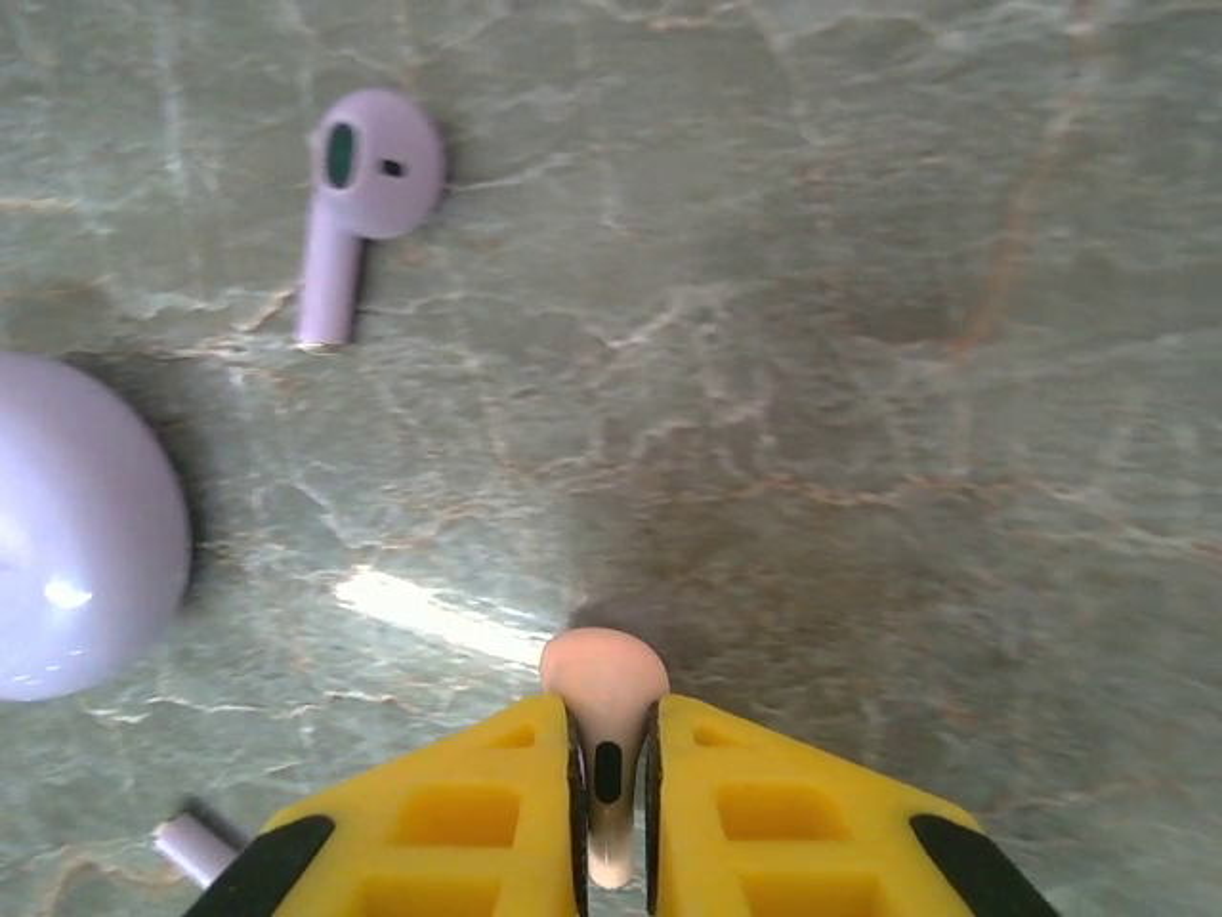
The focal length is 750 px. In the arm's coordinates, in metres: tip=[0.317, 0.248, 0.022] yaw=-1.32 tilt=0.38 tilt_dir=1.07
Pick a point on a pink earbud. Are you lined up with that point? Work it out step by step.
Pink earbud: pixel (604, 684)
Spot straight below the gripper: (621, 733)
Error right in the image ≈ -0.002 m
Error up in the image ≈ 0.007 m
Image right, in the arm's axes = (cos(yaw), sin(yaw)) = (cos(-1.32), sin(-1.32)) = (0.248, -0.969)
Image up, in the arm's axes = (-sin(yaw), cos(yaw)) = (0.969, 0.248)
Move = error right * image right + error up * image up = -0.002 * (0.248, -0.969) + 0.007 * (0.969, 0.248) = (0.006, 0.004) m
New position = tip + move = (0.317, 0.248) + (0.006, 0.004) = (0.323, 0.252) m
Length of the move = sqrt(0.006^2 + 0.004^2) = 0.007 m
Lined up (within 0.02 m)? 0.007 < 0.02, so yes
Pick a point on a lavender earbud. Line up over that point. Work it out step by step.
Lavender earbud: pixel (363, 191)
Spot straight below the gripper: (621, 733)
Error right in the image ≈ -0.026 m
Error up in the image ≈ 0.064 m
Image right, in the arm's axes = (cos(yaw), sin(yaw)) = (cos(-1.32), sin(-1.32)) = (0.248, -0.969)
Image up, in the arm's axes = (-sin(yaw), cos(yaw)) = (0.969, 0.248)
Move = error right * image right + error up * image up = -0.026 * (0.248, -0.969) + 0.064 * (0.969, 0.248) = (0.056, 0.041) m
New position = tip + move = (0.317, 0.248) + (0.056, 0.041) = (0.373, 0.289) m
Length of the move = sqrt(0.056^2 + 0.041^2) = 0.069 m
Lined up before the move (within 0.02 m)? 0.069 >= 0.02, so no
